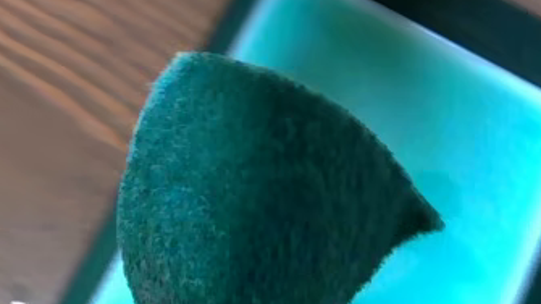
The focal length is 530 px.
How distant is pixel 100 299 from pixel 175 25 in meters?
0.134

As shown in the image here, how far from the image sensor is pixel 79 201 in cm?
23.3

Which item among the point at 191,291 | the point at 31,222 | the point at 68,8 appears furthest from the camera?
the point at 68,8

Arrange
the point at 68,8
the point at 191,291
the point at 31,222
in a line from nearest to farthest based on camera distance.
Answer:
the point at 191,291 < the point at 31,222 < the point at 68,8

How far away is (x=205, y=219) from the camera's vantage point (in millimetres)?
75

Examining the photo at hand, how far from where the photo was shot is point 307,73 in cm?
25.8

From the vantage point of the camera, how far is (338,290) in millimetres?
79

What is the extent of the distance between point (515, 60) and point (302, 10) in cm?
10.3

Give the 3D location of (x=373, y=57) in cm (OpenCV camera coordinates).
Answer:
(4.9, -4.5, 26.3)

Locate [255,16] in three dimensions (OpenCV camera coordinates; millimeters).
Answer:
(-8, -64, 259)

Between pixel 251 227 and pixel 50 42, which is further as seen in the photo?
pixel 50 42

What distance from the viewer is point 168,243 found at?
2.95 inches

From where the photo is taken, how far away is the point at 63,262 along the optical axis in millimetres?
226

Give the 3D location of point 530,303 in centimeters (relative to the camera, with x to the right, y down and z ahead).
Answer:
(11.9, 7.0, 24.7)

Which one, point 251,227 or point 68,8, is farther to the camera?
point 68,8

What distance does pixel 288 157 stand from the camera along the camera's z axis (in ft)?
0.266

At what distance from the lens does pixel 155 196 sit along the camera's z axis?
3.09 inches

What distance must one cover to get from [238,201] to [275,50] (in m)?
0.189

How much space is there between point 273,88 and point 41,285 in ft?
0.606

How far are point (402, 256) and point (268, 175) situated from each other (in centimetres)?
18.3

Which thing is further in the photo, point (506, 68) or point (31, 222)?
point (506, 68)

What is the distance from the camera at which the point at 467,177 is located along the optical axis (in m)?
0.258
